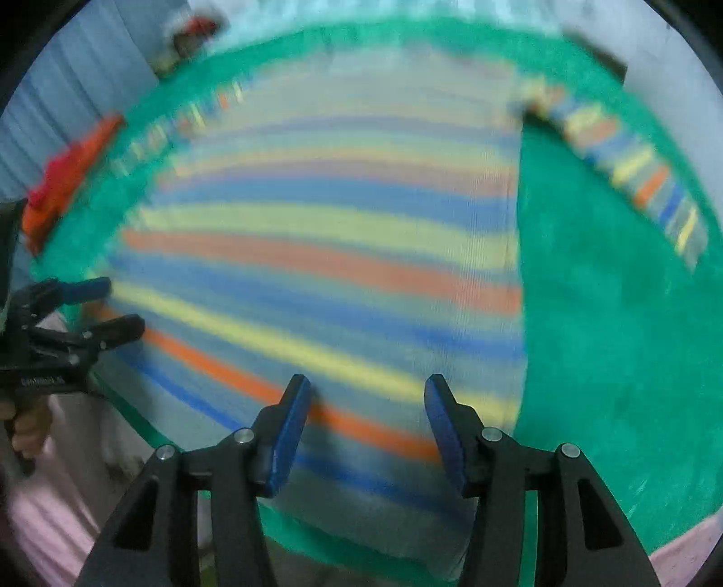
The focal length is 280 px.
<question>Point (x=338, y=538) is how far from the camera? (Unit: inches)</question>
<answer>3.9in or so.</answer>
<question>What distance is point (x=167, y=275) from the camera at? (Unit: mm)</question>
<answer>Roughly 174mm from the viewpoint.</answer>
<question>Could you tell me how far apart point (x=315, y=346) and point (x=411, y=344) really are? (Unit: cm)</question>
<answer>About 4.7cm.</answer>
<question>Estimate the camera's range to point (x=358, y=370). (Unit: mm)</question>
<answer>Estimated at 128mm.</answer>
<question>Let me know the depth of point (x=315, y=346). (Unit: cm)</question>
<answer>It's 13.5cm away.</answer>
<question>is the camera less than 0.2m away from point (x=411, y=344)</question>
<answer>yes</answer>
